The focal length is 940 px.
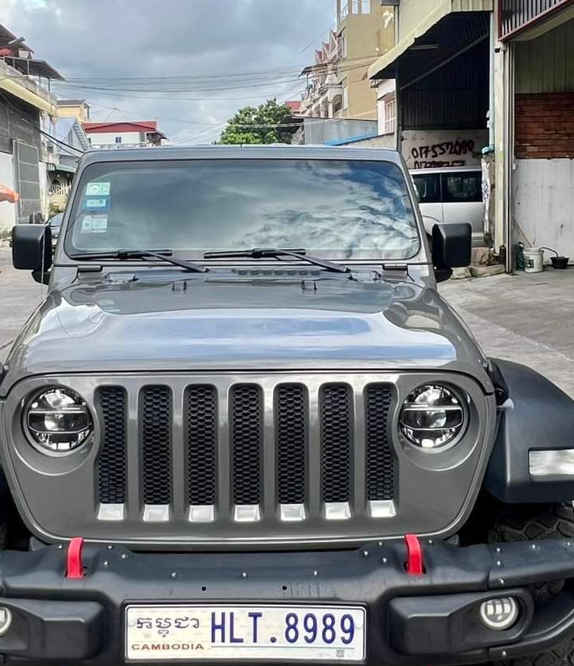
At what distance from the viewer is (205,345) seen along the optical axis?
2514mm

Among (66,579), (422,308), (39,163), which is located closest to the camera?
(66,579)

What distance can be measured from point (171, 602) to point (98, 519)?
0.32 m

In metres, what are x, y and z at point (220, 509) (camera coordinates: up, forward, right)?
(-0.46, 2.45, -0.17)

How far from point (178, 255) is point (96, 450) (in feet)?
4.71

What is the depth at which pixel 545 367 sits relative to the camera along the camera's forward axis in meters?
8.41

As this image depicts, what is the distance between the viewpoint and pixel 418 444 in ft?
8.27

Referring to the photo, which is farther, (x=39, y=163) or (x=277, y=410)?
(x=39, y=163)

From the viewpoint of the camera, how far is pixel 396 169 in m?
4.12

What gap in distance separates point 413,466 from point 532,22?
13.7 metres

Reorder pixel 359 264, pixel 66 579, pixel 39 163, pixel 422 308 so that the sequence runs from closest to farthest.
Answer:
pixel 66 579
pixel 422 308
pixel 359 264
pixel 39 163

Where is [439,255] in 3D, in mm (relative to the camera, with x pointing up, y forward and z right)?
(338, 4134, 668)

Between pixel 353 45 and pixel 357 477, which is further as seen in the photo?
pixel 353 45

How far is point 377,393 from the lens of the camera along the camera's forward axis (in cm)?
246

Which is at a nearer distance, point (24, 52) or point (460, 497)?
point (460, 497)

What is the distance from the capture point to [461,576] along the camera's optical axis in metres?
2.36

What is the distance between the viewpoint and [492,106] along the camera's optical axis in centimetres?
1695

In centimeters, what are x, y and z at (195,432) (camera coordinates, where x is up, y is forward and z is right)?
(-26, 243, -24)

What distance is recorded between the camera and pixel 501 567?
2.40 meters

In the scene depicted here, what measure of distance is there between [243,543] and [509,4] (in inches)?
594

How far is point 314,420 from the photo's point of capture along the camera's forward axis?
2.42m

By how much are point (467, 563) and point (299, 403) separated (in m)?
0.58

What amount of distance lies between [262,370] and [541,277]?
13697mm
